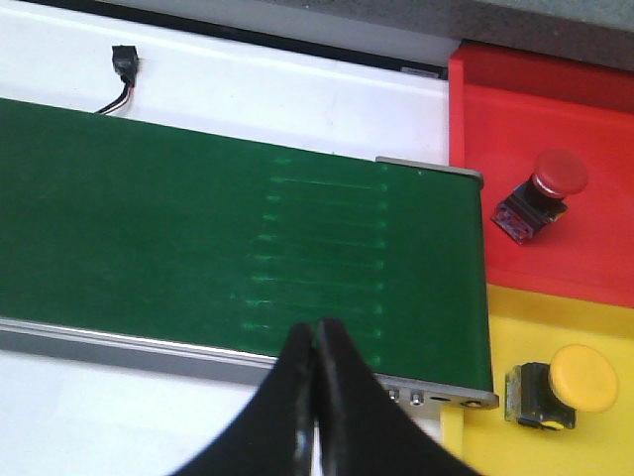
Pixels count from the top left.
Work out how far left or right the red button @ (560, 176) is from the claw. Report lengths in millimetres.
Roughly 169 mm to the right for the red button @ (560, 176).
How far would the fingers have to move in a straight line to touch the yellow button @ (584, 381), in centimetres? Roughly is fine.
My estimate: 22 cm.
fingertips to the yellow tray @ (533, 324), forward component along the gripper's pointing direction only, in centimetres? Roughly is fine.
Something like 22 cm.
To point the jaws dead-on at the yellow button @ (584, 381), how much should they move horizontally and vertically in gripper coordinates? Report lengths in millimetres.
The in-plane displacement from the gripper axis to the yellow button @ (584, 381) amounts to 147 mm to the right and 106 mm down.
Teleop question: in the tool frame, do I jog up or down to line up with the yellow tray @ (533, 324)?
In the gripper's own frame, the vertical direction toward the yellow tray @ (533, 324) is down.
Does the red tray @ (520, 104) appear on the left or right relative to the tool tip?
Confirmed: right.
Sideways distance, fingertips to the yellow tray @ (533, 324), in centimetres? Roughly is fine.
16 cm to the right to line up with the yellow tray @ (533, 324).
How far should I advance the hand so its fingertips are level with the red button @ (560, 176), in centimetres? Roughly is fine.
Around 24 cm to go.
